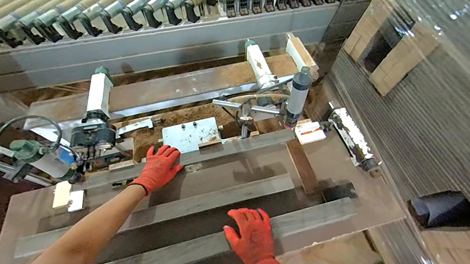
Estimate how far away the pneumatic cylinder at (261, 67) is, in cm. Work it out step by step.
Opposite edges: (248, 39), (270, 86)
Real size ≈ 24.6 cm
Apparent size = √((270 - 248)² + (86 - 39)²) = 52 px
Focal length ≈ 200 px
Distance from the camera = focal length × real size / apparent size = 200 × 24.6 / 52 = 94.6 cm
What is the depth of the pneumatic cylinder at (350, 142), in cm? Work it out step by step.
Opposite edges: (326, 108), (380, 174)
Real size ≈ 30.3 cm
Apparent size = √((380 - 326)² + (174 - 108)²) = 85 px
Distance from the camera = focal length × real size / apparent size = 200 × 30.3 / 85 = 71.3 cm
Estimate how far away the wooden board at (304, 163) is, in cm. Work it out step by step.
Opposite edges: (291, 139), (313, 193)
Real size ≈ 20.0 cm
Apparent size = √((313 - 291)² + (193 - 139)²) = 58 px
Distance from the camera = focal length × real size / apparent size = 200 × 20.0 / 58 = 69.0 cm
